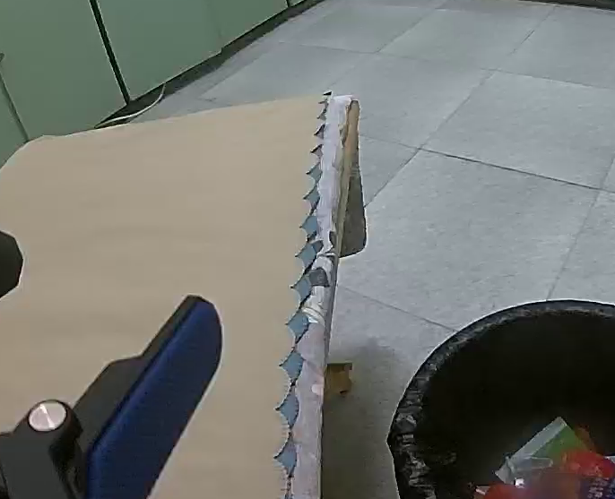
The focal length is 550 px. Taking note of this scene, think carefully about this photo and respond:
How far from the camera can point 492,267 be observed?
1032mm

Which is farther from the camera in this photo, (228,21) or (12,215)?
(228,21)

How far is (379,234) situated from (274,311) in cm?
80.4

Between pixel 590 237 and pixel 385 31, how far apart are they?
135.0 centimetres

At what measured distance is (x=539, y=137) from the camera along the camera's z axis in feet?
4.193

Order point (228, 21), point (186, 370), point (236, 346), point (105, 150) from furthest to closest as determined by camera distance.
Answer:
point (228, 21) → point (105, 150) → point (236, 346) → point (186, 370)

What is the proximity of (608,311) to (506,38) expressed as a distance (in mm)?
1479

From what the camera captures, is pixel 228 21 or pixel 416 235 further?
pixel 228 21

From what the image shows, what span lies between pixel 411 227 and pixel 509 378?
0.599 m

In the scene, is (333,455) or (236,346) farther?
(333,455)

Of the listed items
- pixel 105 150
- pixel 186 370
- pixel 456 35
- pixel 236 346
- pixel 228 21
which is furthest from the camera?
pixel 228 21

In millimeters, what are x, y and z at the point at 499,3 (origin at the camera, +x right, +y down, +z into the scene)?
(771, -1016, 1997)

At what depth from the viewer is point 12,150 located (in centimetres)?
165.1

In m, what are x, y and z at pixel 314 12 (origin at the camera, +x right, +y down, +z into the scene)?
(-0.001, -1.091, 2.390)

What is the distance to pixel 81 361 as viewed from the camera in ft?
1.414

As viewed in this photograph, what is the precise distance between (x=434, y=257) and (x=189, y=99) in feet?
4.095

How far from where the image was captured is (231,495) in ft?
1.030

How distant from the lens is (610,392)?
58.3 cm

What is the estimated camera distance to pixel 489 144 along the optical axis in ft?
4.309

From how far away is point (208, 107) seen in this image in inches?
74.17

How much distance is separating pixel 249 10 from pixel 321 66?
52.3 cm

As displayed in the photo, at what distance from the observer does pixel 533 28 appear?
1741 mm

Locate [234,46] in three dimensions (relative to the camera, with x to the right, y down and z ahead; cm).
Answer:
(-33.6, -83.6, 220.3)
